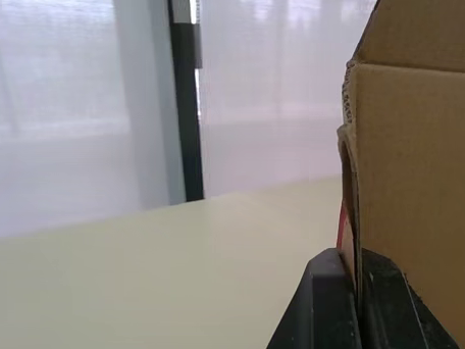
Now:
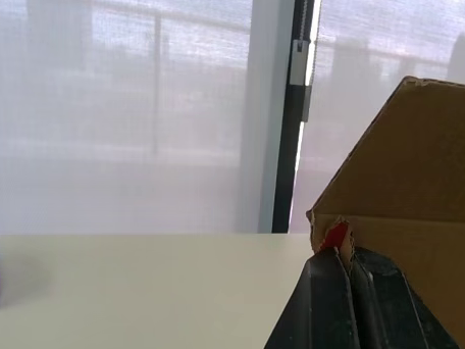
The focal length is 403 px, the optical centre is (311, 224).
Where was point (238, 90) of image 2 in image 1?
[109, 37]
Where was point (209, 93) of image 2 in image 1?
[72, 44]
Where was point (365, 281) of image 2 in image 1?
on the gripper
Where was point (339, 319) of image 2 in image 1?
on the gripper
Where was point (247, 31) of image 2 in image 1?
out of view
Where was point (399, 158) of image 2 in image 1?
moved
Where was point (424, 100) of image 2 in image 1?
on the gripper
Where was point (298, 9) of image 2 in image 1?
out of view
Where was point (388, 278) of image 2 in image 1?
on the gripper
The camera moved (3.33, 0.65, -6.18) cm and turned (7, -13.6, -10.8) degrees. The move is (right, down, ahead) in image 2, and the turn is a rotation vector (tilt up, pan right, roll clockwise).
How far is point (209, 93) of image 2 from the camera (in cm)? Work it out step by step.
In image 1: (72, 44)
Lens distortion: too large to triangulate
Depth ~ 70.5 cm
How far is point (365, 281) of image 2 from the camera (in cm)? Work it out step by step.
In image 1: it moves with the camera, so can't triangulate
Depth ~ 7.5 cm
